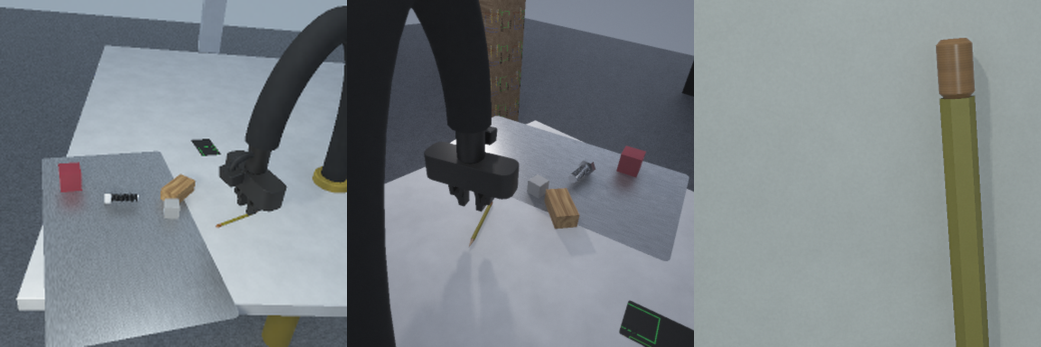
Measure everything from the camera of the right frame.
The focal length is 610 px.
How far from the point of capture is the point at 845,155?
0.412 ft

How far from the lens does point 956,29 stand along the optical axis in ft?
0.394

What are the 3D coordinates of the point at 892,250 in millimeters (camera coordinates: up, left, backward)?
(-16, -5, -130)

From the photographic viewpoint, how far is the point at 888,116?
0.407ft

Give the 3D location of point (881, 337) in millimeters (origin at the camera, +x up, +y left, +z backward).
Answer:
(-36, -3, -135)

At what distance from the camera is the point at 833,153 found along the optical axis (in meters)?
0.126

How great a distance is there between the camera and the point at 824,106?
0.123 meters

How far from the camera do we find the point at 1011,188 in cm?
12.8

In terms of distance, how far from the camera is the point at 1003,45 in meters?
0.121

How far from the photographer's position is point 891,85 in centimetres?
12.3

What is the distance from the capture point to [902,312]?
134mm
